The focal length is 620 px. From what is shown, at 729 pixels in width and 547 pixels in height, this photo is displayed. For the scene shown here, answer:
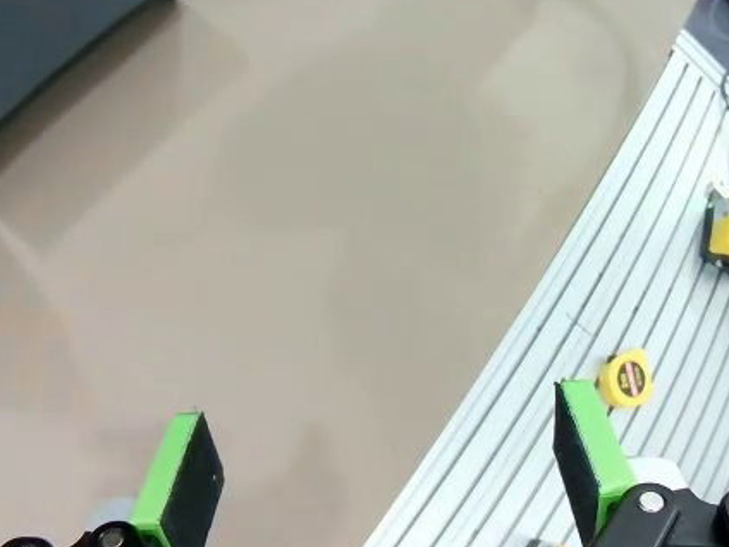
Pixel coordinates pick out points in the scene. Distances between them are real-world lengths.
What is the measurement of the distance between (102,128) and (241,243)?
134 millimetres

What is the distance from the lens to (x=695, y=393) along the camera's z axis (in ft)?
2.196

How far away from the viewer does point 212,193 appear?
0.428m

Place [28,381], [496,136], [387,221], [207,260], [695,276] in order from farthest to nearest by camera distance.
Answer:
[695,276] → [496,136] → [387,221] → [207,260] → [28,381]

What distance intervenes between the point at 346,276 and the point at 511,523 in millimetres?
318

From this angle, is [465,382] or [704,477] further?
[704,477]

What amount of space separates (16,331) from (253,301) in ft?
0.536

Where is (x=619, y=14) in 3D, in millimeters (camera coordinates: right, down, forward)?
(278, -279, 600)

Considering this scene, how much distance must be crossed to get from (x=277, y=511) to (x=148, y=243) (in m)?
0.198

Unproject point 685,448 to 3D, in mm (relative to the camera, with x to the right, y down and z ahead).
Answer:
(373, 209, 647)

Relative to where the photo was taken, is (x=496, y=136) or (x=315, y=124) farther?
(x=496, y=136)

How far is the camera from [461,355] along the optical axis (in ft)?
1.475

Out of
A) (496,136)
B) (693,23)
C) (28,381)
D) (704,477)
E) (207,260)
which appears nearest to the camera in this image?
(28,381)

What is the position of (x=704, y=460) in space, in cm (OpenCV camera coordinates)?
(40.4, 22.9, 65.1)

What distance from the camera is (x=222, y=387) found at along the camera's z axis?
39.8cm

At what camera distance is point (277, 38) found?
1.550 ft

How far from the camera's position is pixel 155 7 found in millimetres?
449

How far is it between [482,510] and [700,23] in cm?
211.8

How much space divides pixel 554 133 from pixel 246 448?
14.41 inches

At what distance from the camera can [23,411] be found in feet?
1.167

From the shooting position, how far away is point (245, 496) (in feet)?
1.260

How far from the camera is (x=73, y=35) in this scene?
1.177 ft

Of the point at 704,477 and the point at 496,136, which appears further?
the point at 704,477
